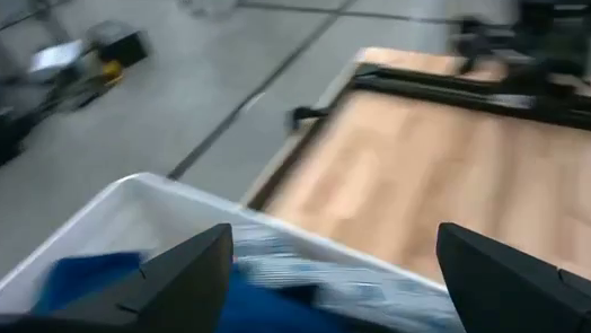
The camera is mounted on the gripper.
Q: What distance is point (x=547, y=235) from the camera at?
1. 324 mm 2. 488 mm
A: 2
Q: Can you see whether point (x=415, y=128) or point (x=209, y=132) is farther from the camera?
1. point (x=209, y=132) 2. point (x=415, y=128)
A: 1
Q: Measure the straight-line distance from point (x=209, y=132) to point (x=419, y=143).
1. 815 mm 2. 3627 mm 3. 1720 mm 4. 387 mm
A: 3
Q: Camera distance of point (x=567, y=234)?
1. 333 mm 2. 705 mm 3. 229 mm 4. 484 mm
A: 4
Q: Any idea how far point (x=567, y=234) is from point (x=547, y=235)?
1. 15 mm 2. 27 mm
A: 2
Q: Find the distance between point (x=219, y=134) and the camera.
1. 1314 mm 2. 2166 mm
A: 2
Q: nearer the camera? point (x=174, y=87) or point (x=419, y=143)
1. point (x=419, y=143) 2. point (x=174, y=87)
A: 1
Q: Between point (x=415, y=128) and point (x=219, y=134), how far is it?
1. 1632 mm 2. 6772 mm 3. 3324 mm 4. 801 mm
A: 1
